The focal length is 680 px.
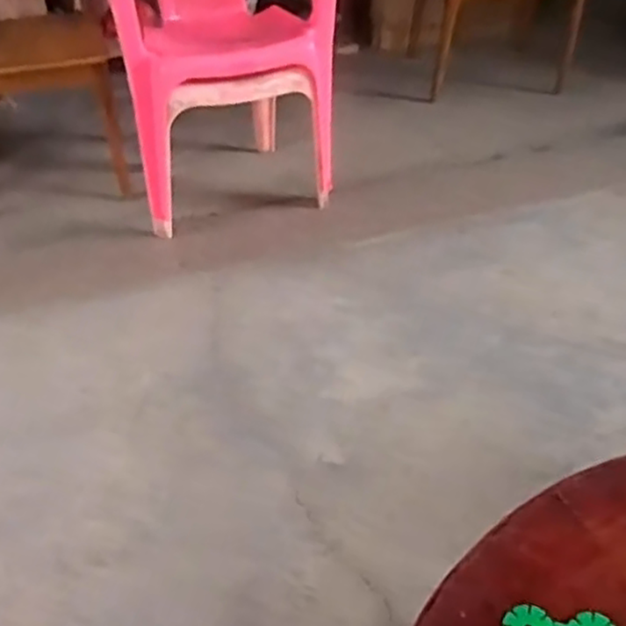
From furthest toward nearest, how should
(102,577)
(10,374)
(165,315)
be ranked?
1. (165,315)
2. (10,374)
3. (102,577)

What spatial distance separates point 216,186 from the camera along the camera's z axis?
1.925 metres

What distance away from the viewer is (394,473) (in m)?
1.179

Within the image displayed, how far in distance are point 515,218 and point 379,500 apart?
2.991 feet

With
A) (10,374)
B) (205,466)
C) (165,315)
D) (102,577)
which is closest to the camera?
(102,577)

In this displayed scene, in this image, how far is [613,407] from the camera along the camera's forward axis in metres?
1.297

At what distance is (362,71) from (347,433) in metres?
1.638

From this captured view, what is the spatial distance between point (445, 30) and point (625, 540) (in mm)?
1841

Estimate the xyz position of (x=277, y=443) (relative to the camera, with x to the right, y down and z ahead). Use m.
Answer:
(-0.069, 0.238, 1.237)

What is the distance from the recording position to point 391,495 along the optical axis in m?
1.149

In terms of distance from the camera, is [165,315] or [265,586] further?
[165,315]

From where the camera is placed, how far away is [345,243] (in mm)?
1692

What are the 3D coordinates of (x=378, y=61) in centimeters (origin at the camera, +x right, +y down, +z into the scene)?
(22.4, -89.0, 245.5)

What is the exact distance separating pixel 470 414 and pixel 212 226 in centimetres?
82.7

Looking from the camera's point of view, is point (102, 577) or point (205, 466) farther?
point (205, 466)

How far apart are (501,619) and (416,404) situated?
32.33 inches

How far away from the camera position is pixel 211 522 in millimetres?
1107

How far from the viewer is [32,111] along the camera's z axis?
2.035m

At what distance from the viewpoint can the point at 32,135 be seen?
2068 millimetres

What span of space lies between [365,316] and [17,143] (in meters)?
1.293

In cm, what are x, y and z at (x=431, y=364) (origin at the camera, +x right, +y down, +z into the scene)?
(22.9, 10.3, 138.4)

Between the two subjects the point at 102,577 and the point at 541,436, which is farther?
the point at 541,436

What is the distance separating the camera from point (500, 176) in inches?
75.31
